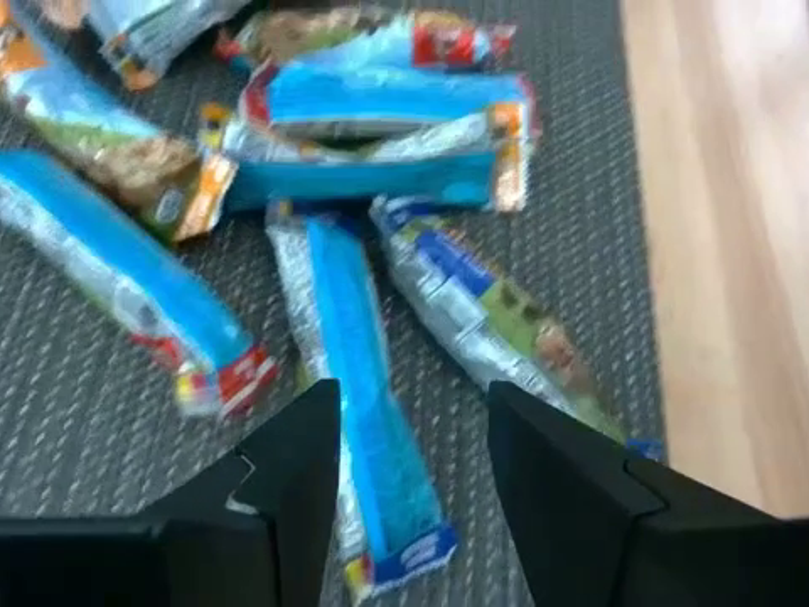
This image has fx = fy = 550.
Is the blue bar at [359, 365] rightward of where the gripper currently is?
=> no
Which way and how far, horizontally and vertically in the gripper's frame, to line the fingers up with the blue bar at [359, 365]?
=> left: 1.2 centimetres, then down: 2.2 centimetres
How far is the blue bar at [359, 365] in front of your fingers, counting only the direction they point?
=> 6.4 centimetres
